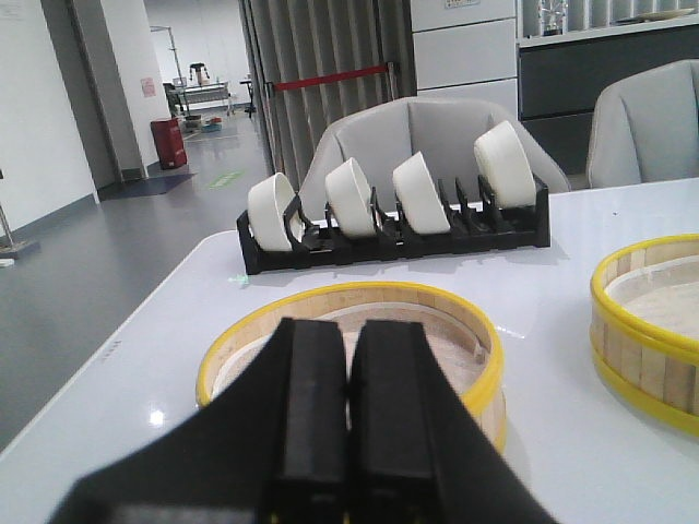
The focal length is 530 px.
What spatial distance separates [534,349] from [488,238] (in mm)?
237

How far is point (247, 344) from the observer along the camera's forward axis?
0.459m

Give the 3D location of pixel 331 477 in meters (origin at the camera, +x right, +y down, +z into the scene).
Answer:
(-0.003, 0.032, 0.073)

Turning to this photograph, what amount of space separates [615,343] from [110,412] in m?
0.416

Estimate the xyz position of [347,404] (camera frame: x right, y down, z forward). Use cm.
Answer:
(0.0, 2.8, 8.9)

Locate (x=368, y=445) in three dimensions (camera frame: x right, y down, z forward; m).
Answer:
(0.003, 0.030, 0.077)

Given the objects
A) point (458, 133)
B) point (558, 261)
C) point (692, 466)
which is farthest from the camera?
point (458, 133)

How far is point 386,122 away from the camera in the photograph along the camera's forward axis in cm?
105.7

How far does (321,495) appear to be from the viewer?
73mm

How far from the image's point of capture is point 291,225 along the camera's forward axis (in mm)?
761

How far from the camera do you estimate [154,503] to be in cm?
6.0

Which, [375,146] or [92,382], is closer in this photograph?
[92,382]

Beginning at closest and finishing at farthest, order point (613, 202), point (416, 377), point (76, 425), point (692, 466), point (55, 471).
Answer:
point (416, 377) < point (692, 466) < point (55, 471) < point (76, 425) < point (613, 202)

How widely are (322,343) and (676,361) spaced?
1.069 ft

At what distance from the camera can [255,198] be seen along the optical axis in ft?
2.373

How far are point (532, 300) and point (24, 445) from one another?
0.483 metres

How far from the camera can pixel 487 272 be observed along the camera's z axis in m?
0.641

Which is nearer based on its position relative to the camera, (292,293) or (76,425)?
(76,425)

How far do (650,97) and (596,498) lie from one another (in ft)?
3.028

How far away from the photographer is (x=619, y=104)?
102.3cm

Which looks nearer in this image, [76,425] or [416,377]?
[416,377]

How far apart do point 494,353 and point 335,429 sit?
30.0 centimetres

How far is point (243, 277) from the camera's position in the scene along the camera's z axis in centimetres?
72.6
